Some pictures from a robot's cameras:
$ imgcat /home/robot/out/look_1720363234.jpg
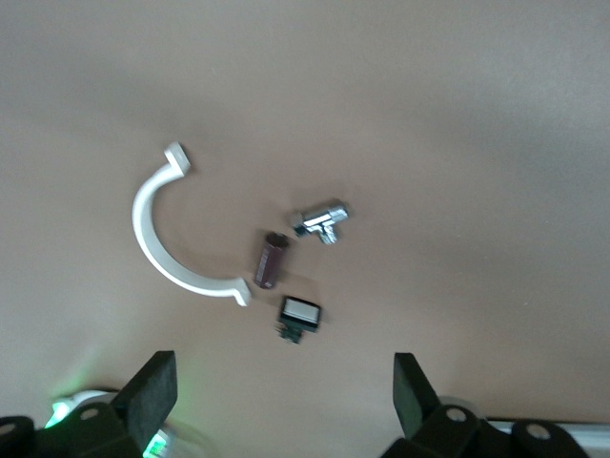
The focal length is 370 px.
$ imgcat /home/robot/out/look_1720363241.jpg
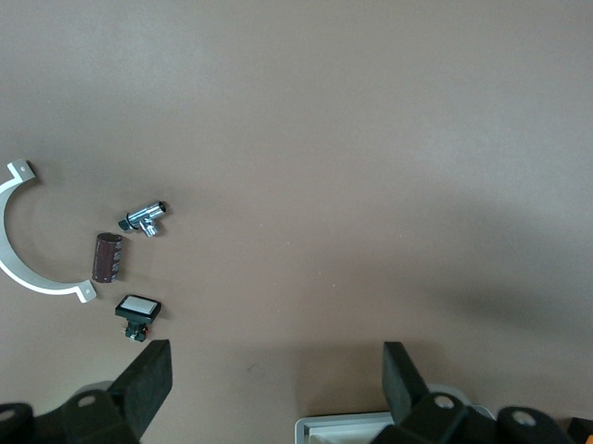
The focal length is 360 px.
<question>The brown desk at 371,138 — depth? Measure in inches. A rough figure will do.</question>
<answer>~17 inches</answer>
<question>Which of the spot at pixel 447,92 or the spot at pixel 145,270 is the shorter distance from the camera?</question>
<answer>the spot at pixel 447,92</answer>
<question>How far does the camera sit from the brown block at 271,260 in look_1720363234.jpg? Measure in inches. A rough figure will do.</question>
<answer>~16 inches</answer>
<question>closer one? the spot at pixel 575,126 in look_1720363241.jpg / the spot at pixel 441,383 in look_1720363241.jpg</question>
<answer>the spot at pixel 575,126 in look_1720363241.jpg</answer>
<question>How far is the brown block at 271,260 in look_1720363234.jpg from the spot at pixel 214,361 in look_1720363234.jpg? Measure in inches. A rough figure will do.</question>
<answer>~9 inches</answer>
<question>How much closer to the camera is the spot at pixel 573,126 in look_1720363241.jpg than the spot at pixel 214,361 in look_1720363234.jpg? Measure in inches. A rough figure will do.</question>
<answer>4 inches</answer>
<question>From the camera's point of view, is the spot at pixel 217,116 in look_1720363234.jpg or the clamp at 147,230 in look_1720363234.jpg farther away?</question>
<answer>the clamp at 147,230 in look_1720363234.jpg</answer>
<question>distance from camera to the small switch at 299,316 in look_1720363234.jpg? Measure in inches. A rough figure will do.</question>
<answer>~17 inches</answer>
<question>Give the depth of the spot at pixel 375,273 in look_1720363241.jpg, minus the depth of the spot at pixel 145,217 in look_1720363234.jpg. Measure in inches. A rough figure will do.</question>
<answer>3 inches</answer>
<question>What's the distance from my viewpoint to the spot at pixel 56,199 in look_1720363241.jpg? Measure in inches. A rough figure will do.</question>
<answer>~18 inches</answer>
